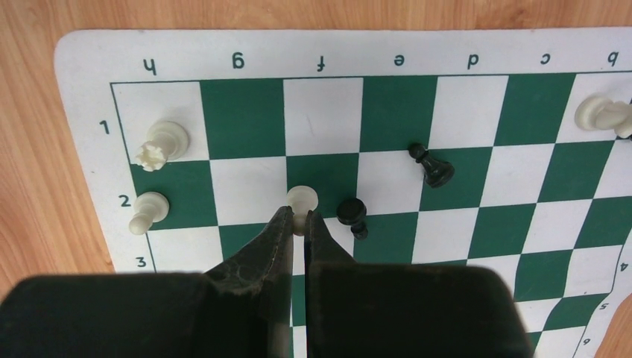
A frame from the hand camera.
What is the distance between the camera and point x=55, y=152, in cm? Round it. 15 centimetres.
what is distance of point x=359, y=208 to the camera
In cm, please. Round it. It's 16 centimetres away.
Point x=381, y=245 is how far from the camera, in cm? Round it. 19 centimetres, roughly.
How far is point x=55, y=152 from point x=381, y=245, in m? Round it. Straight line: 0.17 metres.
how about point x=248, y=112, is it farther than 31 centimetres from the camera no
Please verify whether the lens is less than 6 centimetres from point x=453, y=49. no
